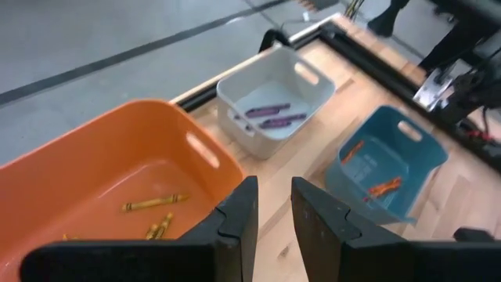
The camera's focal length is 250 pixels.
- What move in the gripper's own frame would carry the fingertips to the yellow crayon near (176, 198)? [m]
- Left: 0.121 m, down: 0.144 m, forward: 0.219 m.
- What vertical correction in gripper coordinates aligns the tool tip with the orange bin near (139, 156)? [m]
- Down: 0.086 m.
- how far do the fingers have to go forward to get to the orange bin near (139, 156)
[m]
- 0.239 m.
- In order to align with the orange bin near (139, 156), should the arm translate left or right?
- Left.
